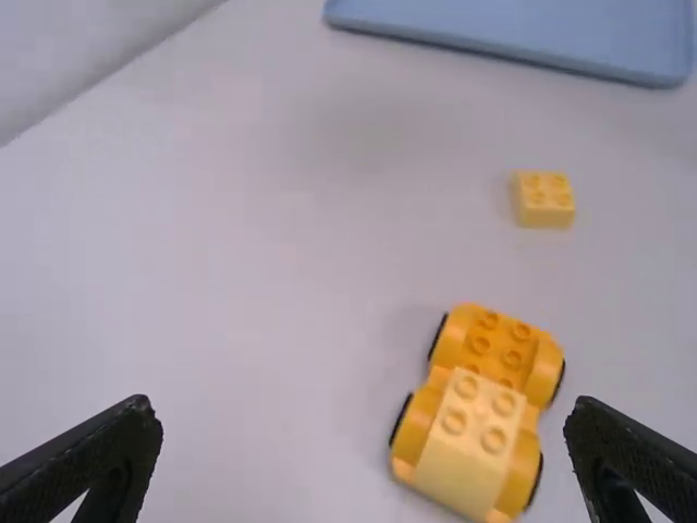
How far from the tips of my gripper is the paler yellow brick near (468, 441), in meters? 0.088 meters
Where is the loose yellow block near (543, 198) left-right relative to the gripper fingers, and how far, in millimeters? 120 millimeters right
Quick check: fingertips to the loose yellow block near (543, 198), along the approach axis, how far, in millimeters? 195 millimeters
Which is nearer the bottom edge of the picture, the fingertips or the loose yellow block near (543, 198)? the fingertips
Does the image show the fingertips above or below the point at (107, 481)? above
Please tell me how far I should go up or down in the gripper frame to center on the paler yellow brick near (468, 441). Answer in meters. 0.061 meters down
